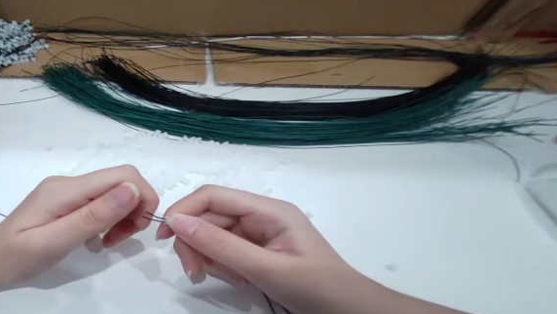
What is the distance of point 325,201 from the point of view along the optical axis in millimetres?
283

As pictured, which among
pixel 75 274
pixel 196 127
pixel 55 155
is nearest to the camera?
pixel 75 274

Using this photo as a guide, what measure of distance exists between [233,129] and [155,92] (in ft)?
0.359

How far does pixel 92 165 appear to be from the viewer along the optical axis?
0.240 metres

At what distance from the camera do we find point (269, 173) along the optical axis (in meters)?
0.294

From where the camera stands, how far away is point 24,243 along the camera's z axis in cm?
10.5

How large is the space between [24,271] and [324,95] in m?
0.389

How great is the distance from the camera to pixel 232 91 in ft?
1.289

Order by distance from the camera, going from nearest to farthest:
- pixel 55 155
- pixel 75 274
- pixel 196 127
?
pixel 75 274 < pixel 55 155 < pixel 196 127

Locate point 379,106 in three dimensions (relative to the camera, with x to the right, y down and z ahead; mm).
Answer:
(89, -63, 420)

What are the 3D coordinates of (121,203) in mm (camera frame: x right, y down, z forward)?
(-66, 26, 129)

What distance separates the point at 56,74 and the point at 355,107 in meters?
0.332

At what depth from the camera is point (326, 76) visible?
1.517ft

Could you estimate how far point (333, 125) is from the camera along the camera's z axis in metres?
0.370

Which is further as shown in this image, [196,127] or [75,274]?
[196,127]

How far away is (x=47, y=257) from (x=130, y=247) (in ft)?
0.263

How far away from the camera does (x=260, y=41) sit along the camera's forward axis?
518 mm

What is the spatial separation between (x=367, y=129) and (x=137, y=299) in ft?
0.995

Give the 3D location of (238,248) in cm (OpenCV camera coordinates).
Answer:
(-1.4, 5.4, 14.3)

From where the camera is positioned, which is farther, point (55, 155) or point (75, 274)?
point (55, 155)

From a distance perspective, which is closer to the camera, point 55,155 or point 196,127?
point 55,155

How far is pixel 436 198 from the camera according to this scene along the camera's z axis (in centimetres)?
32.0

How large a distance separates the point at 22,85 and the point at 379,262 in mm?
423
